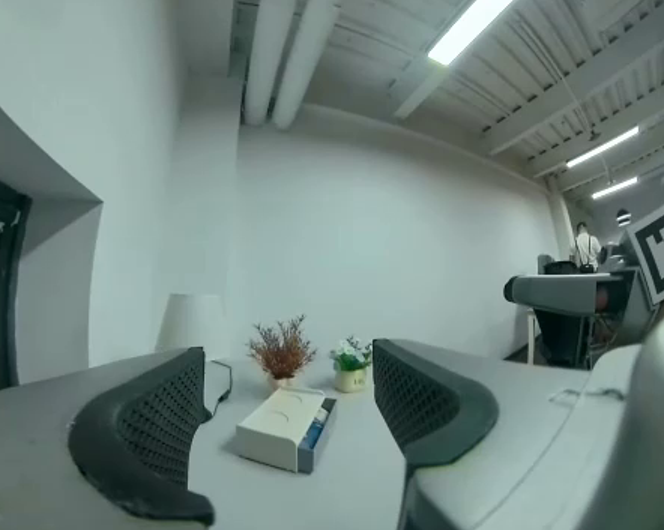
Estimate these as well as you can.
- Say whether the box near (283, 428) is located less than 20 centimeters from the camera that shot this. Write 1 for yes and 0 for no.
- 0
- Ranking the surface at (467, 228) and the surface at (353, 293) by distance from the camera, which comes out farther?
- The surface at (467, 228).
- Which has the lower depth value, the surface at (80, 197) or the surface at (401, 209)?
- The surface at (80, 197).
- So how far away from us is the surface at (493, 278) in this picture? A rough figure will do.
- 235 centimeters.
